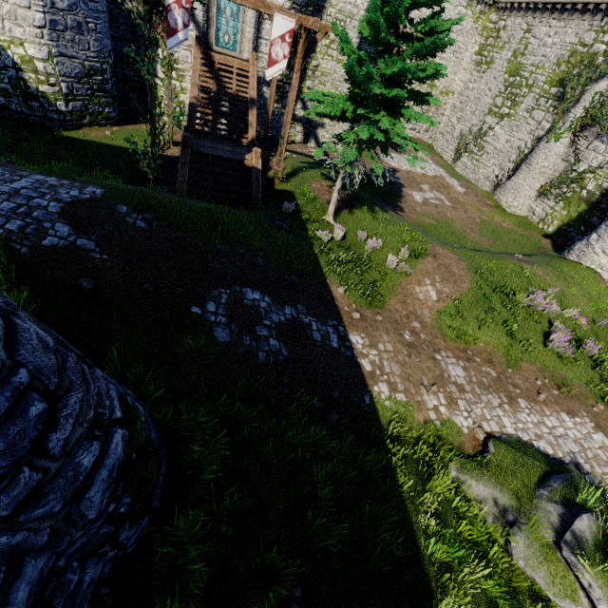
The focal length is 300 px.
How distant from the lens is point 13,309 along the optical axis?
266cm

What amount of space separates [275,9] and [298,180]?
7.02m

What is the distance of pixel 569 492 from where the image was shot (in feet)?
24.7

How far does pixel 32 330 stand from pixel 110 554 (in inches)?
122

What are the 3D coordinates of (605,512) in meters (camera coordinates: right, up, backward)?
(7.30, -5.05, -7.36)

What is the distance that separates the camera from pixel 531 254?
2009 cm

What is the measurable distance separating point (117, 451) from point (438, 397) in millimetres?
8952

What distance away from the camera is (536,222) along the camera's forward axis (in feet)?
81.7

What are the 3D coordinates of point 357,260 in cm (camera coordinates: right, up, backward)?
(239, 192, -1352)

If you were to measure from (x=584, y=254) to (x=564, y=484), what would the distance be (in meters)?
16.8

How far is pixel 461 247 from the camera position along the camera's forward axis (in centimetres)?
1808

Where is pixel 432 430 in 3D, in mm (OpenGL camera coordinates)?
(3725, -3670, -8797)

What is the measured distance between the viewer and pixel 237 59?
18.5 meters

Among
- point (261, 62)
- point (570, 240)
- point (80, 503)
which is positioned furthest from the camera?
point (570, 240)

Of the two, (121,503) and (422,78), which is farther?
(422,78)

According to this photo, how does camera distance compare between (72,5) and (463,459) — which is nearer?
(463,459)

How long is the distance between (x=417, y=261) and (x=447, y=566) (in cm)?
1146

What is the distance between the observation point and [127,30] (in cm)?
1909

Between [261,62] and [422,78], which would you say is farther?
[261,62]

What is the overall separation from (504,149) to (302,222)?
25.6 metres

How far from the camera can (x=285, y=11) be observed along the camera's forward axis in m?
11.5

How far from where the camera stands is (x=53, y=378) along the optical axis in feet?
8.59

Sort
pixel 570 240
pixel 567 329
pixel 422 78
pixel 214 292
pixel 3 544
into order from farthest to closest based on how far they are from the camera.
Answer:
1. pixel 570 240
2. pixel 567 329
3. pixel 422 78
4. pixel 214 292
5. pixel 3 544
